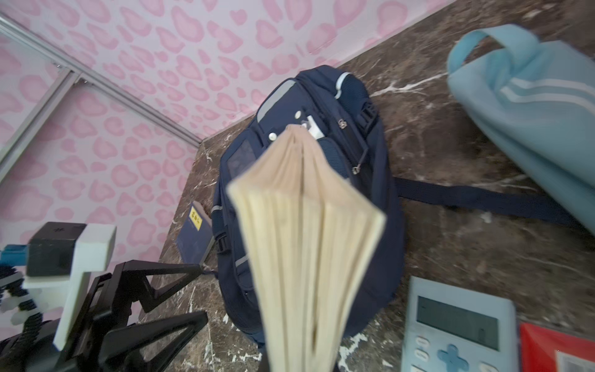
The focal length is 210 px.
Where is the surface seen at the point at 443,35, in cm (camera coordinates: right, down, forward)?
(23.5, -22.6, 33.2)

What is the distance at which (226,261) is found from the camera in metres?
0.40

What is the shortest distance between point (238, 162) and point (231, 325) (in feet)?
0.98

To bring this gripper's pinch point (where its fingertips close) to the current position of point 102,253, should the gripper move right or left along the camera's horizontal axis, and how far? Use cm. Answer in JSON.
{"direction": "left", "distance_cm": 15.6}

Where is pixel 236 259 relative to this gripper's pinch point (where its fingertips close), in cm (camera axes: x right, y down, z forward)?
(-9.9, 6.6, 25.8)

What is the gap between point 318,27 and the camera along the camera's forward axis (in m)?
0.44

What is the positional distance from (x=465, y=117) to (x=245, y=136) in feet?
1.29

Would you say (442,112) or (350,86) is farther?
(350,86)

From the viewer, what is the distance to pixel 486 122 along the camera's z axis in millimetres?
212

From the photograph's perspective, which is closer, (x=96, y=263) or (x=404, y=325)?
(x=96, y=263)

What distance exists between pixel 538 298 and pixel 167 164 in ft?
3.17

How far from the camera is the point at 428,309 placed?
20.7 centimetres

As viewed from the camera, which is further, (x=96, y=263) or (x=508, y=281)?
(x=508, y=281)

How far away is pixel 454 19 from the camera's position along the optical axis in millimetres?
332

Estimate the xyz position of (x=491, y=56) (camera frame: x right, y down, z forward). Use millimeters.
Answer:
(217, -134, 230)

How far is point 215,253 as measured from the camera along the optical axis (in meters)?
0.49

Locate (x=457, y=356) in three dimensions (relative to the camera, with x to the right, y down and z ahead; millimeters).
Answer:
(142, 140, 182)

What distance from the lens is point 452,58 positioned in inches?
10.00

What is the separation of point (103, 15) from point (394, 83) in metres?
0.68

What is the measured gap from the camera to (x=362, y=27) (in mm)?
430

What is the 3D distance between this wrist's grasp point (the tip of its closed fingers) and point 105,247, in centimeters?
17.2

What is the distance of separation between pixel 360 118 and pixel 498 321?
256mm

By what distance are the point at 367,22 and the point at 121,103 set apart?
797 millimetres

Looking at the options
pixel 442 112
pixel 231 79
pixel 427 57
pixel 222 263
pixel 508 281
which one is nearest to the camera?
pixel 508 281

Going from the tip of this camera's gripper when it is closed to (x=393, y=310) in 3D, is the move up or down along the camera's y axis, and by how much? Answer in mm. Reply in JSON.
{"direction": "down", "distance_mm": 81}

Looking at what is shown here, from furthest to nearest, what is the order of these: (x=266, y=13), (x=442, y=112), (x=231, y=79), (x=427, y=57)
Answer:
(x=231, y=79) → (x=266, y=13) → (x=427, y=57) → (x=442, y=112)

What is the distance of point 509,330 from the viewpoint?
172 mm
